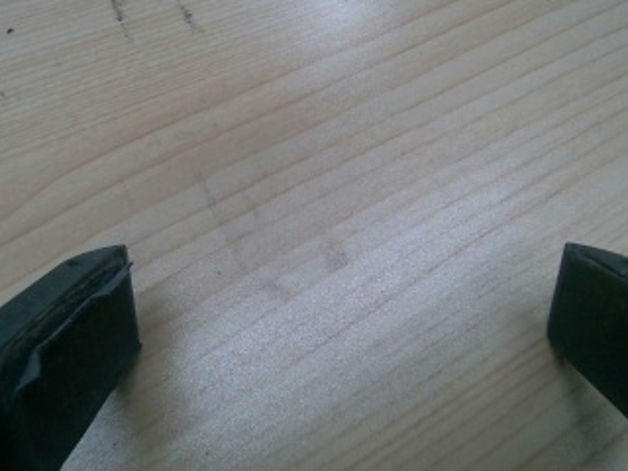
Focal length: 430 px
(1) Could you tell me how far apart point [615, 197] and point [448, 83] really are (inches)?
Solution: 2.2 inches
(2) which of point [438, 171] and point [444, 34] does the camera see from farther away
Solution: point [444, 34]
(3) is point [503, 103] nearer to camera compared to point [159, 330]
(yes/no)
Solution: no
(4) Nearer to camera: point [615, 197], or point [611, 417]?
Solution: point [611, 417]
